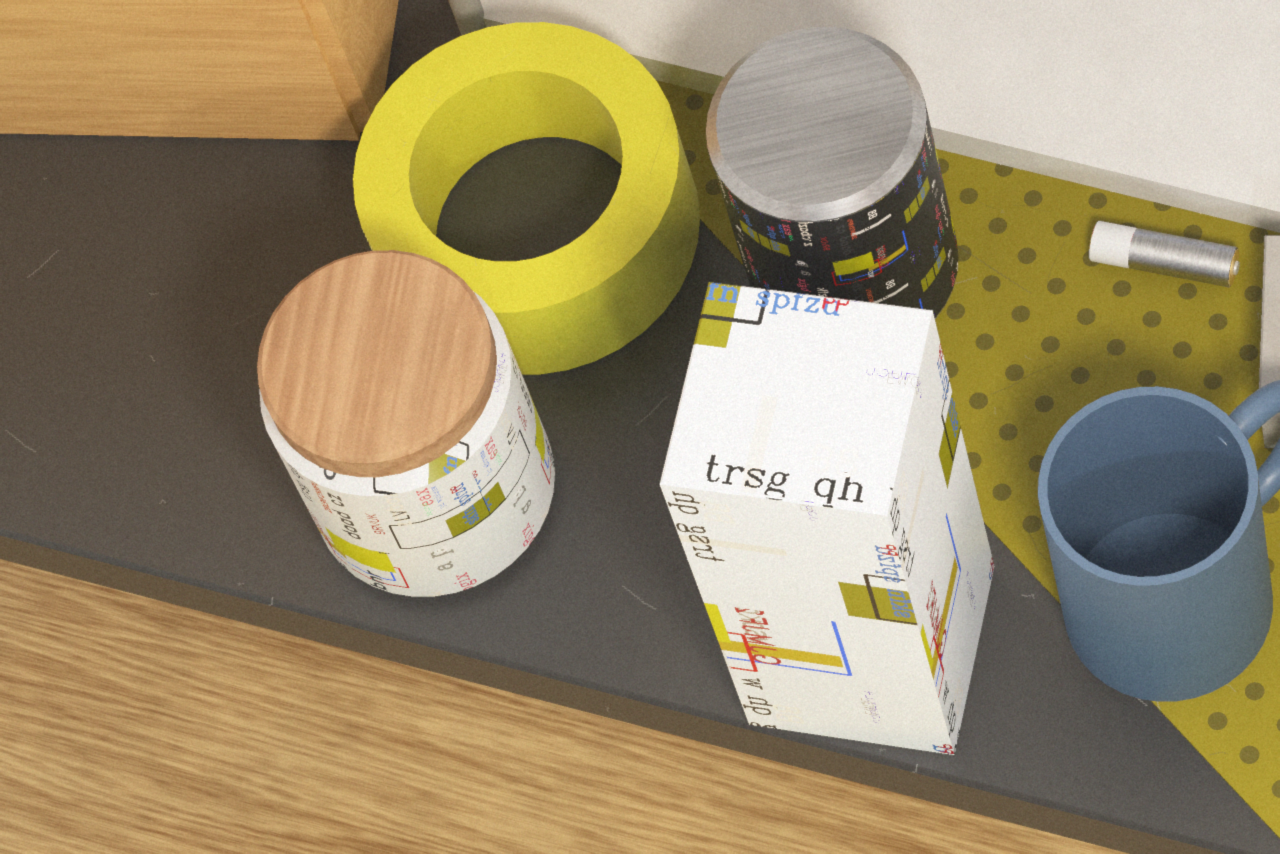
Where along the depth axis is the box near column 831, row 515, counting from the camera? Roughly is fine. 1.5 m.
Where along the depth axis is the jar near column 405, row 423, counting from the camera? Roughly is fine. 1.6 m.
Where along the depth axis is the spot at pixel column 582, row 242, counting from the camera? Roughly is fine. 1.7 m.
